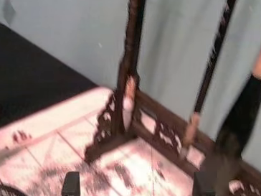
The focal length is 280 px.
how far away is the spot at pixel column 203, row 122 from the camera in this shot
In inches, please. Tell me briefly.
15.9 inches from the camera.
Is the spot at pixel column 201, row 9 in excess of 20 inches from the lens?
no
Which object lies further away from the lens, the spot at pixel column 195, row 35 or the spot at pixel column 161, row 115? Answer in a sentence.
My answer is the spot at pixel column 195, row 35.
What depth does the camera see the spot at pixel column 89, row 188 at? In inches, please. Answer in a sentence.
Its depth is about 13.3 inches.
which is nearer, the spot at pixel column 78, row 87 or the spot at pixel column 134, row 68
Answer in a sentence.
The spot at pixel column 134, row 68 is closer.
